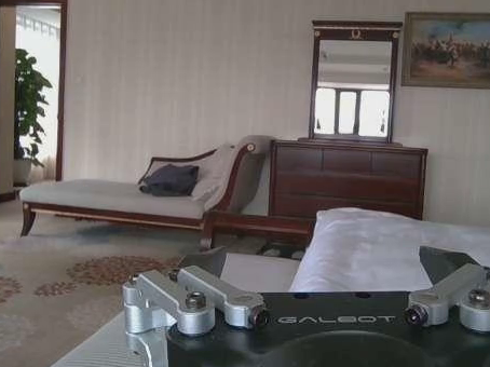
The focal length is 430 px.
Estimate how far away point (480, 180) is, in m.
3.53
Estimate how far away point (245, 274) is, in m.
1.45
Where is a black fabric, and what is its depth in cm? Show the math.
Pixel: (171, 181)
Endpoints: (141, 180), (196, 180)
Size in the image = 196 - 141 = 55 px
Physical size ≈ 44.8 cm
Distance from the camera = focal length × physical size / size in the image = 430 × 44.8 / 55 = 350.3 cm
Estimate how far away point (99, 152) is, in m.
4.00
